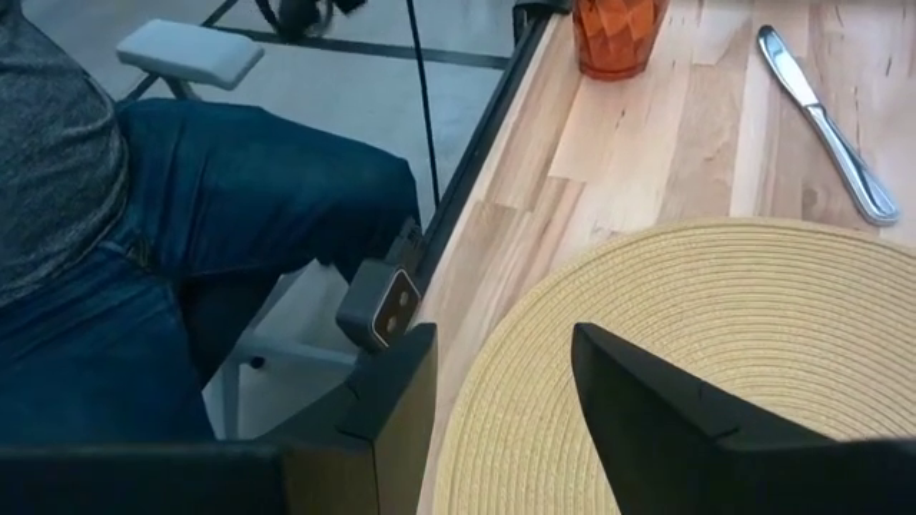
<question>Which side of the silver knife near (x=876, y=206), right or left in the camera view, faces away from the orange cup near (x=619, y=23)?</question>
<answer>Right.</answer>
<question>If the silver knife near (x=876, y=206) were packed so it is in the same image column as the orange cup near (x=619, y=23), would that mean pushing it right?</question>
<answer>No.</answer>
